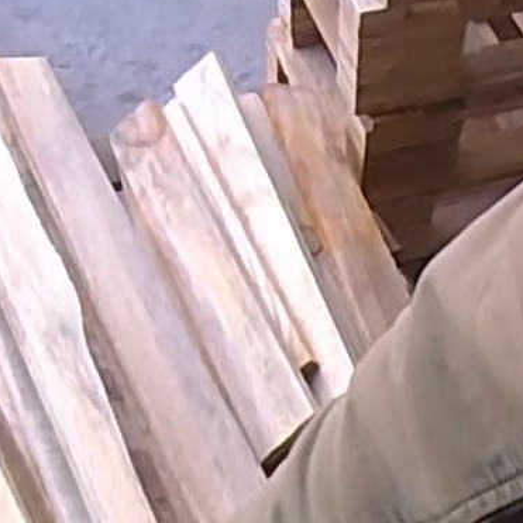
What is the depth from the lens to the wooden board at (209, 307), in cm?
91.1
